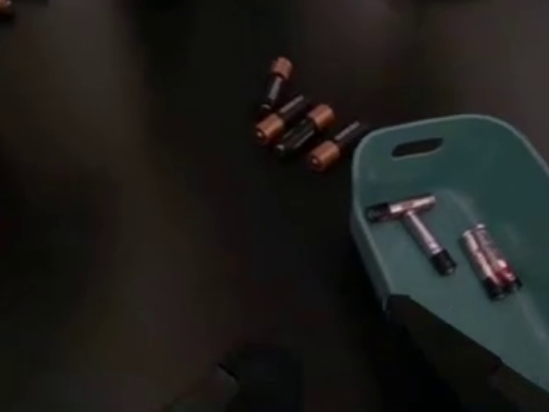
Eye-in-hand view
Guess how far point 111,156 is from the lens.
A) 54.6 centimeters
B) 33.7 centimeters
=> B)
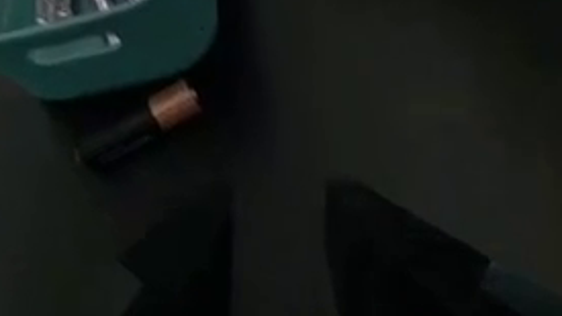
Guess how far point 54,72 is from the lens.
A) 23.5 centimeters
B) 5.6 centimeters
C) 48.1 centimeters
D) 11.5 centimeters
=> A)
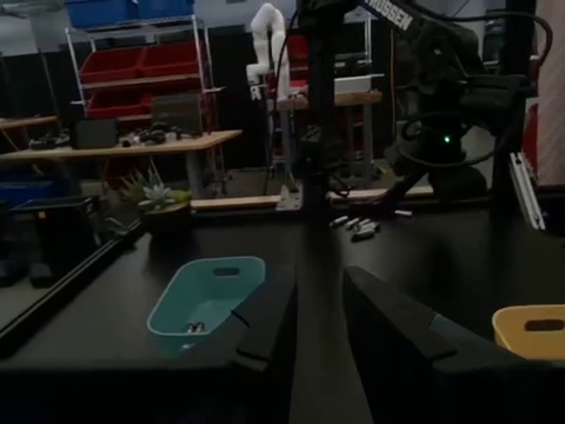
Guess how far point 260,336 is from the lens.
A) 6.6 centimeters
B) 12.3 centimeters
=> A)
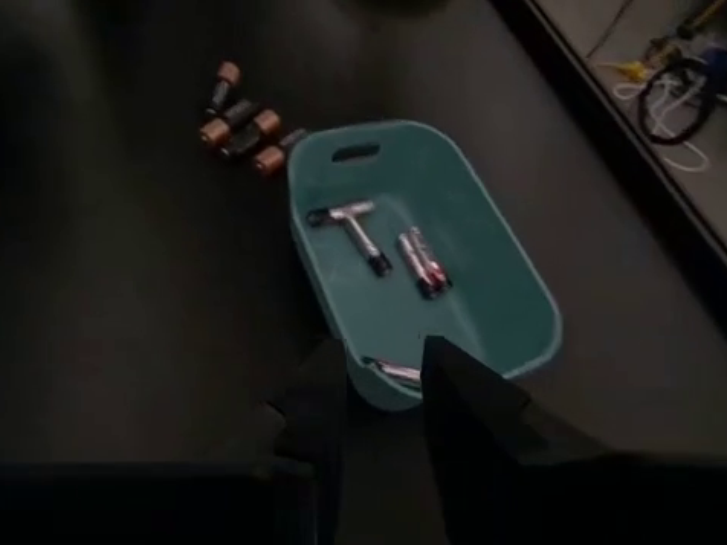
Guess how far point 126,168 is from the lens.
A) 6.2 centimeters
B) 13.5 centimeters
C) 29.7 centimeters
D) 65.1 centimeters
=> C)
